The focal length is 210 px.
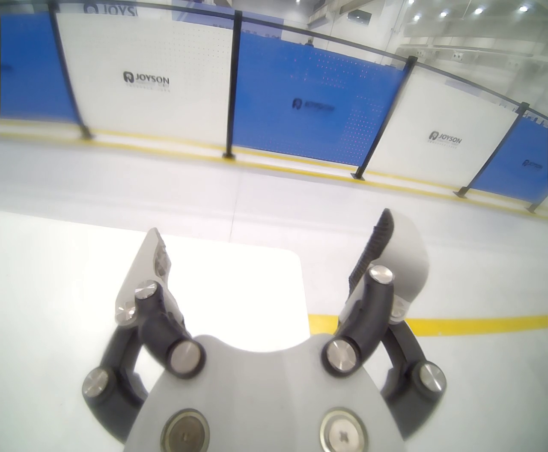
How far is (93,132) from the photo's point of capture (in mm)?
2049

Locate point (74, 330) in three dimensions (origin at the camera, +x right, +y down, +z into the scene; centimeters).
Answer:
(-30.4, 17.5, 30.2)

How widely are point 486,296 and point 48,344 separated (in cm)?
214.3

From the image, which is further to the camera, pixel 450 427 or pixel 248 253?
pixel 450 427

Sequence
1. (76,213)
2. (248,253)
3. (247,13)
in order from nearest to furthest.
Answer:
(248,253)
(76,213)
(247,13)

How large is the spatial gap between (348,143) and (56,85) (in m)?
2.862

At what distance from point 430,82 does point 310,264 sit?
1.978 metres

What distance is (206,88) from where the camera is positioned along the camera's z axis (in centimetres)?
178.5

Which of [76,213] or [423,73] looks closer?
[76,213]

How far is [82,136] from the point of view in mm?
2000

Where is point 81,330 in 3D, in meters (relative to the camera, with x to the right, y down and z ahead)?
(-0.293, 0.175, 0.304)

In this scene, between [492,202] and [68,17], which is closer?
[68,17]

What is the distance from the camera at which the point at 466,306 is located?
4.033ft

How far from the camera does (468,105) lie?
1.833 m

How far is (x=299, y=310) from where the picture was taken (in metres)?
0.392

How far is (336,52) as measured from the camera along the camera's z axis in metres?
1.614

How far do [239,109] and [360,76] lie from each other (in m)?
1.102

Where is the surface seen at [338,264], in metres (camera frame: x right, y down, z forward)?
(0.444, 0.296, 1.315)

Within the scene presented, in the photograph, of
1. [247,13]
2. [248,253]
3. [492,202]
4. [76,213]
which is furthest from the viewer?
[492,202]

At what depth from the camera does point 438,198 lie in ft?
7.236

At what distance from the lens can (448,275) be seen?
1.406 meters

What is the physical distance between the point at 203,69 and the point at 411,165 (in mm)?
2343

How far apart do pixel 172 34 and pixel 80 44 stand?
2.663 ft
